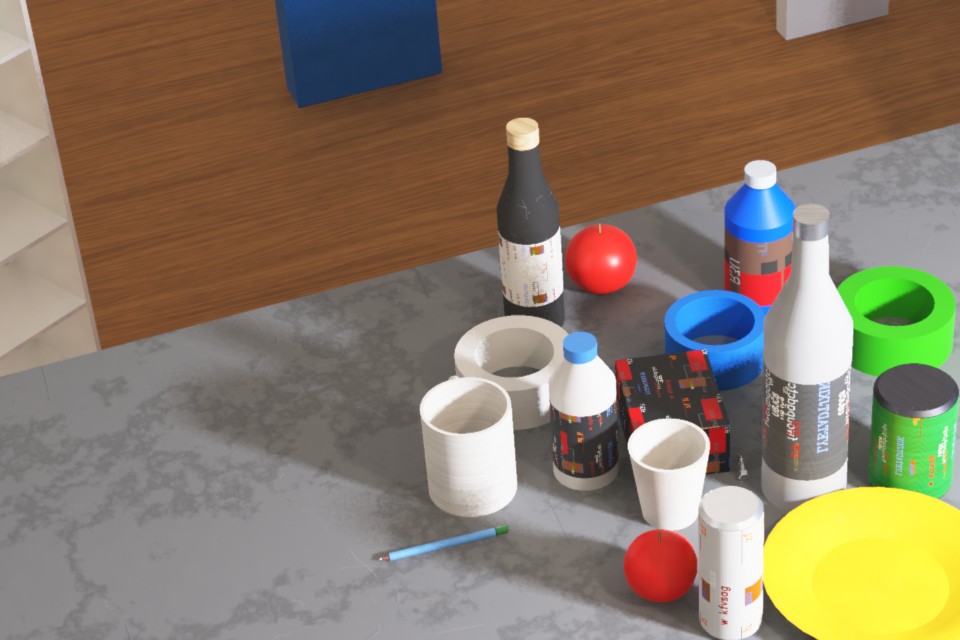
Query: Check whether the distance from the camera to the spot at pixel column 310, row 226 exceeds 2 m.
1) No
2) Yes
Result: 2
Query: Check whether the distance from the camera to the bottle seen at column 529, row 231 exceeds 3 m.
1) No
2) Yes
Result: 1
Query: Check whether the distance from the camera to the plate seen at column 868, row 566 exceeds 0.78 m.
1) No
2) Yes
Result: 2
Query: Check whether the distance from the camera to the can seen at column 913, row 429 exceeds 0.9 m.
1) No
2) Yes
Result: 2
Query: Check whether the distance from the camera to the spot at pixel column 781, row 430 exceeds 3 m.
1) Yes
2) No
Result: 2
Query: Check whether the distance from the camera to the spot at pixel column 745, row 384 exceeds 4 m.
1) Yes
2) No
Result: 2
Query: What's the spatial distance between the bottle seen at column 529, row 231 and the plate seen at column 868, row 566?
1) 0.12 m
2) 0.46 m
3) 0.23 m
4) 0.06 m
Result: 2
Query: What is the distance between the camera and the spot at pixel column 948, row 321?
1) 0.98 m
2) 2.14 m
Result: 2
